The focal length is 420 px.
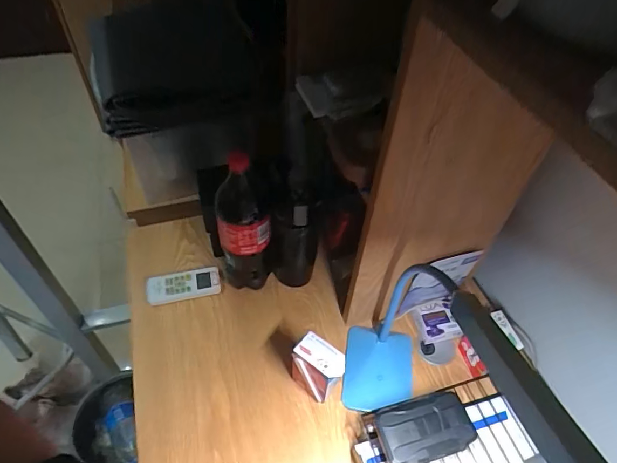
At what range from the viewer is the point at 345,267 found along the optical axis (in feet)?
2.602

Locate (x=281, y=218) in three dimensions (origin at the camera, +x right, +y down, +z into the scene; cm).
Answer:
(-4.2, -2.0, 66.1)

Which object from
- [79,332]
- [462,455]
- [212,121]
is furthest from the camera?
[79,332]

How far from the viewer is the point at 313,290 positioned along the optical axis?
2.546 ft

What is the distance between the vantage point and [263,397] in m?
0.664

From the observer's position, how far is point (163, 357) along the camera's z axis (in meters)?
0.699

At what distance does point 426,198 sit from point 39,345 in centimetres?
140.0

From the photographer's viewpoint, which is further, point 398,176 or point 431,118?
point 398,176

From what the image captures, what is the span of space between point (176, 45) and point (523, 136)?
60.0 centimetres

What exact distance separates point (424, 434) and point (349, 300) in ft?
0.718

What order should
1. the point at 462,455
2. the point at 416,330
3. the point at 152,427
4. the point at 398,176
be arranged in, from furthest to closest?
the point at 416,330
the point at 152,427
the point at 462,455
the point at 398,176

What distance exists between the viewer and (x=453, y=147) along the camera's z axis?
0.479 m

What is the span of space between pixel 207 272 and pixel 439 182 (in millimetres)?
461

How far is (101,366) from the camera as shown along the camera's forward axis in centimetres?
114.2

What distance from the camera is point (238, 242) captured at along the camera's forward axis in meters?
0.667

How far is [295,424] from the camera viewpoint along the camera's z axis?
64.1 cm

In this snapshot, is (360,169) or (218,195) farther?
(218,195)

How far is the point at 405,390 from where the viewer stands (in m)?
0.666

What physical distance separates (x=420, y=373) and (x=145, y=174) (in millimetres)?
709

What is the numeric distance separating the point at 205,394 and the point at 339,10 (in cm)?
57.1

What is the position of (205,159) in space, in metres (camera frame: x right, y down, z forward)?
(-0.194, -0.136, 0.800)

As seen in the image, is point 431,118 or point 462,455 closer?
point 431,118

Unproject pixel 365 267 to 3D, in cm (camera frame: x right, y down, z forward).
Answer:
(8.4, 5.3, 62.2)
